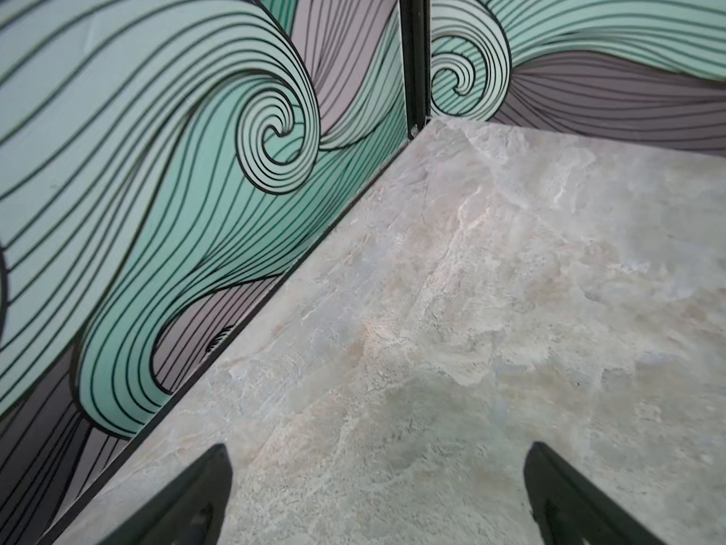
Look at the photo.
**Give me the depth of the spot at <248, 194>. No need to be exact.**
~0.31 m

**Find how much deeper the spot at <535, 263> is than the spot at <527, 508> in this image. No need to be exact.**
~0.10 m

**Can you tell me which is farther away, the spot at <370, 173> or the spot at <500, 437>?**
the spot at <370, 173>

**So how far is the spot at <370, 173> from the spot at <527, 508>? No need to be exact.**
~0.41 m

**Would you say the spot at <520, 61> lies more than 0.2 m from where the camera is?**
yep

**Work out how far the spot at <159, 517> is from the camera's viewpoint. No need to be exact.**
~0.07 m

